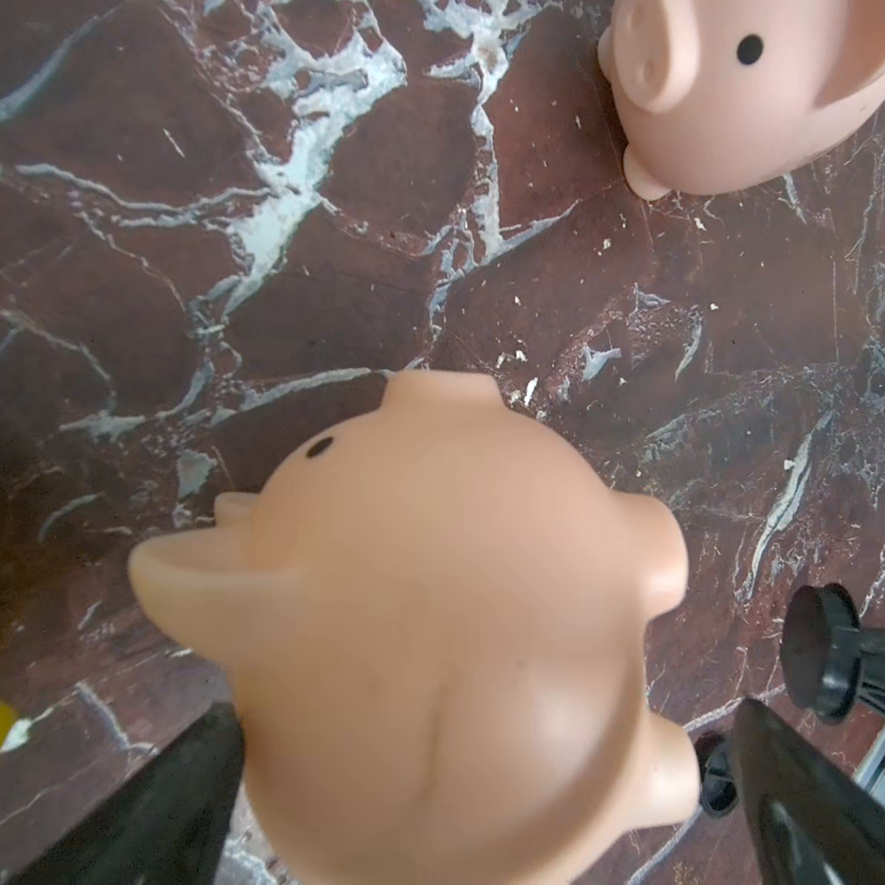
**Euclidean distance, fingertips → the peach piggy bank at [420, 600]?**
28 mm.

